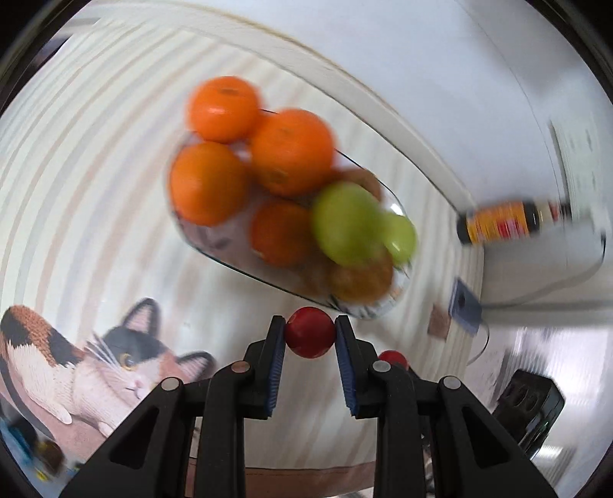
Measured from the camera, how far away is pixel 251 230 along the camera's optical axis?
6.75 inches

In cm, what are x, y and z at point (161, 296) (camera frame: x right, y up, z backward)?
(-12.3, -3.1, -16.8)

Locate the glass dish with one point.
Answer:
(399, 209)

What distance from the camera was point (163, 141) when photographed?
0.174 metres

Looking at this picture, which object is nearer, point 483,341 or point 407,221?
point 407,221

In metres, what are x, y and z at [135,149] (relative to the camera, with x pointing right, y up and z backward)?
(-0.164, 0.106, -0.160)

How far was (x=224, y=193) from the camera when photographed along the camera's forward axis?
14.7 centimetres

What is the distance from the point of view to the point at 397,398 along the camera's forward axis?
6.2 centimetres

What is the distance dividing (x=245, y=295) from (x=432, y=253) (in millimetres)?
294

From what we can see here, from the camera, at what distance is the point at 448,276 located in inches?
14.28

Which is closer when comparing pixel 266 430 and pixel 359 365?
pixel 359 365

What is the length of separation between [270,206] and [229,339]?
0.120 meters

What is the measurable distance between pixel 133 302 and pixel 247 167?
146 mm

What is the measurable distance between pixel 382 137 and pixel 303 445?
0.435 m

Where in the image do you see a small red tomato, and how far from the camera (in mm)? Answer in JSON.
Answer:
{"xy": [309, 331], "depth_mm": 110}

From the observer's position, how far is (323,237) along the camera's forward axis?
0.516ft

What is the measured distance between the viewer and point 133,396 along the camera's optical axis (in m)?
0.141

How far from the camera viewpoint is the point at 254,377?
0.076 meters

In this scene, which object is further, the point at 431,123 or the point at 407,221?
the point at 431,123
